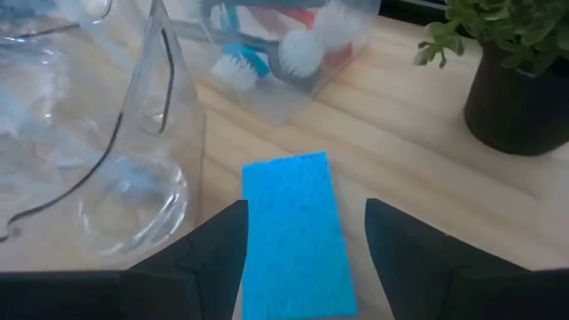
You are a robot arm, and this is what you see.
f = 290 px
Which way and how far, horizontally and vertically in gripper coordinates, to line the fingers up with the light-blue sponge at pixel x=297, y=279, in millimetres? left 2 mm, down 67 mm
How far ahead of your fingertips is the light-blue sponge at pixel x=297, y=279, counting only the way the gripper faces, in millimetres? 37 mm
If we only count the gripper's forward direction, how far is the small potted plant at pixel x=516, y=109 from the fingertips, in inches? 3.0 in
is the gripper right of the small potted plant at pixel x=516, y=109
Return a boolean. false
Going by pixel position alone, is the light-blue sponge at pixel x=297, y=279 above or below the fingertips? below
